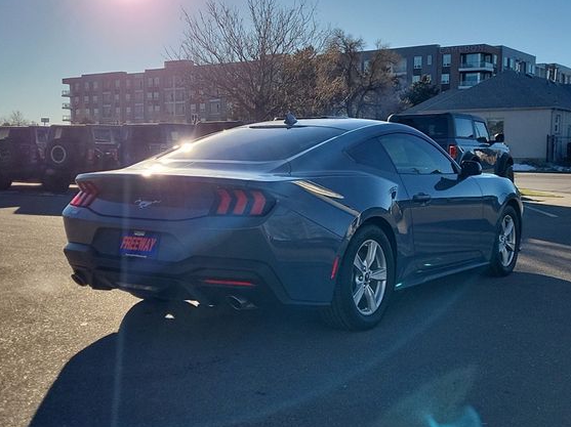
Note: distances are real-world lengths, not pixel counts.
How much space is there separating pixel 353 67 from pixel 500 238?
171 ft

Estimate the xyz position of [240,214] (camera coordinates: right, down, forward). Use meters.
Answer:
(-0.29, 0.01, 4.36)

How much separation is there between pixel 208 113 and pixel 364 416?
236 feet

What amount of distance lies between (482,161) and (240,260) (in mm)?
11705

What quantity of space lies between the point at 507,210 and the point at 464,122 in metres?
7.77

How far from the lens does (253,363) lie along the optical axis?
14.6 ft

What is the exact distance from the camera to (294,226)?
445 centimetres

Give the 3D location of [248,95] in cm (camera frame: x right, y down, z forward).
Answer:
(-125, -399, 2290)

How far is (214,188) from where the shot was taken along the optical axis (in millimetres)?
4449

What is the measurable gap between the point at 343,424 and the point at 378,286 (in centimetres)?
183

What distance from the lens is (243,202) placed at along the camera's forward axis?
4394 millimetres

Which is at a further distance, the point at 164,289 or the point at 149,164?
the point at 149,164

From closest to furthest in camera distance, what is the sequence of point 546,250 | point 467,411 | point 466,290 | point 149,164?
point 467,411 < point 149,164 < point 466,290 < point 546,250

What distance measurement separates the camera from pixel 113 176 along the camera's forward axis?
484 centimetres

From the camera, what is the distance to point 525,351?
471 cm

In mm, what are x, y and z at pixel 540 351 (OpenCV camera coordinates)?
(1803, 977, 4719)

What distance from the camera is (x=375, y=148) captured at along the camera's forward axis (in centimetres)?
560

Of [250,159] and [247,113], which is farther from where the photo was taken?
[247,113]

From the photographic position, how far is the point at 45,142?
1966cm

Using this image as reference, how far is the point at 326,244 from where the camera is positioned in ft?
15.2

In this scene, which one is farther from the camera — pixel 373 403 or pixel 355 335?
pixel 355 335

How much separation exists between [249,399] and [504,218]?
14.7 ft

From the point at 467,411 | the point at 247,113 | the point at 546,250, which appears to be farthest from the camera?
the point at 247,113
